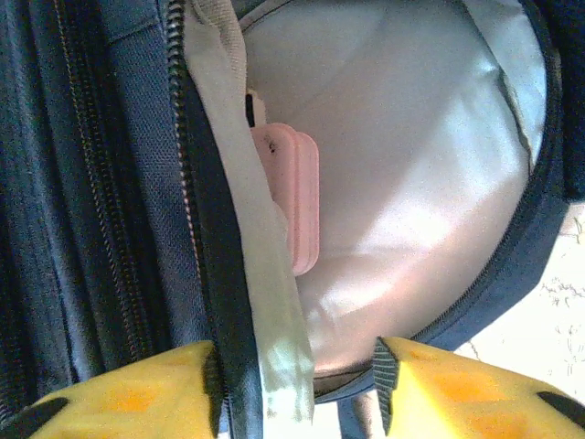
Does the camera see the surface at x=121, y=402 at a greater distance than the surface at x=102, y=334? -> No.
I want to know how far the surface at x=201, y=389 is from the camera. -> 3.1 inches.
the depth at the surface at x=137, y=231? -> 3.9 inches.
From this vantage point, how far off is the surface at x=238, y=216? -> 3.3 inches.
